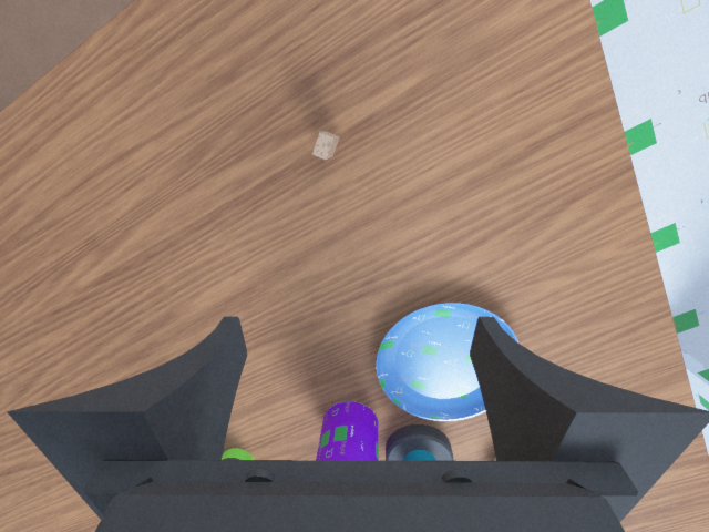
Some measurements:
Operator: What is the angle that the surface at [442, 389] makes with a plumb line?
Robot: 90°.
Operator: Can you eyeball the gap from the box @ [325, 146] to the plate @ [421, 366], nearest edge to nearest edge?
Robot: 18.3cm.
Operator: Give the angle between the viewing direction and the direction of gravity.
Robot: 22°.
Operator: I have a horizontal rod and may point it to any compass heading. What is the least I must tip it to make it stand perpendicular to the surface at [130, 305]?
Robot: 90°.
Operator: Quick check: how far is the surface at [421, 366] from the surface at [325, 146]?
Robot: 27.8cm.
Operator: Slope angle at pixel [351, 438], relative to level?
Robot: 90°.
